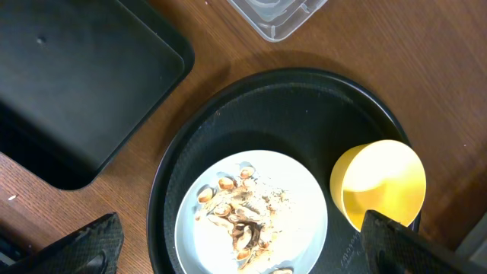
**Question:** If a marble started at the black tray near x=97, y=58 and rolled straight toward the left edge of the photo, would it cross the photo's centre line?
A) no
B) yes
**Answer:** A

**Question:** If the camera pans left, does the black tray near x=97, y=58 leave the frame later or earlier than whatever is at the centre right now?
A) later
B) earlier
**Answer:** A

